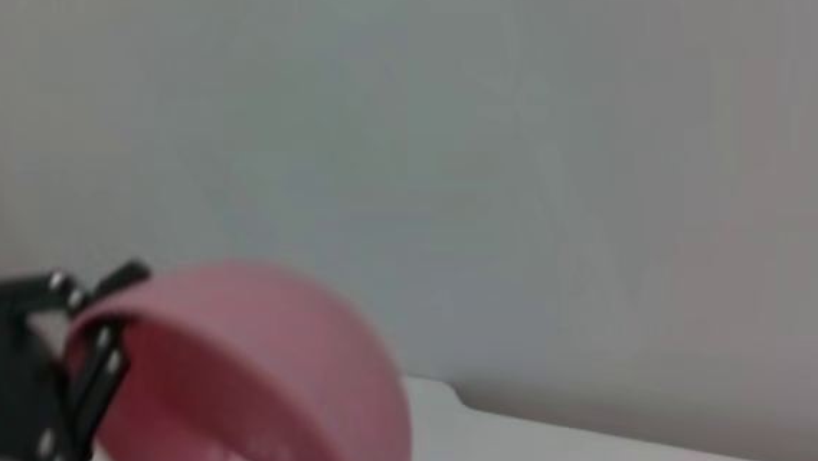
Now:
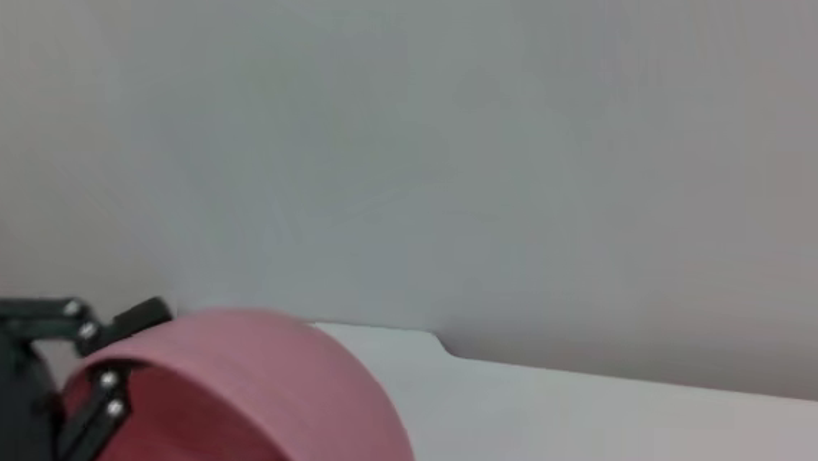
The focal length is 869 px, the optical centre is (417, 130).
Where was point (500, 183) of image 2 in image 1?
[522, 240]
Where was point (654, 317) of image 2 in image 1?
[669, 382]
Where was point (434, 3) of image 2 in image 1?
[466, 63]
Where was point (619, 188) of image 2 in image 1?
[640, 252]
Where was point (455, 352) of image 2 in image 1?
[470, 403]
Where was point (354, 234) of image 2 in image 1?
[375, 281]
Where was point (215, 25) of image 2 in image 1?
[252, 71]
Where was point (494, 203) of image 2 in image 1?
[515, 260]
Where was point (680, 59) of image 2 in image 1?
[704, 132]
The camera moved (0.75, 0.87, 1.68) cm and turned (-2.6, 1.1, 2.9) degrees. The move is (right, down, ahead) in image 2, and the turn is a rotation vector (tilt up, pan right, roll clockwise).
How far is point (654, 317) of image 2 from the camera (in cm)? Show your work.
In image 1: (669, 382)
Lens distortion: small
Without the rotation = (669, 382) rotated by (2.6, -1.1, -2.9) degrees = (659, 326)
Shift in y = 326 - 317 = 9 px, too small to triangulate
Depth ≈ 52.6 cm
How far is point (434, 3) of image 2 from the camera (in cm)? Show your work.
In image 1: (466, 63)
Lens distortion: small
Without the rotation = (466, 63) rotated by (2.6, -1.1, -2.9) degrees = (445, 21)
Shift in y = 21 - 3 = 18 px
Pixels from centre = 21 - 130 = -109 px
Depth = (focal length * move down - pixels from centre * move ahead) / shift = (869 * 0.87 - (-109) * 1.68) / 18 = (756.03 - (-183.12)) / 18 = 939.15 / 18 = 52.2 cm
